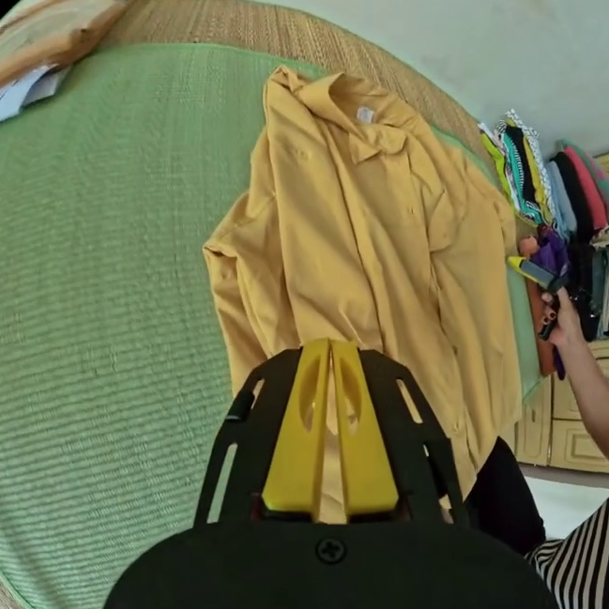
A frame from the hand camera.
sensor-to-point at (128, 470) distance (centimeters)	16.1
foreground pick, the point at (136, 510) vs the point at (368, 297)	point at (136, 510)
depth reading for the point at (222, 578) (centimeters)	3.3
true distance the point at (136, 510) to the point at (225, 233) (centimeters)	25.5
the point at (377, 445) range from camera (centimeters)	6.8
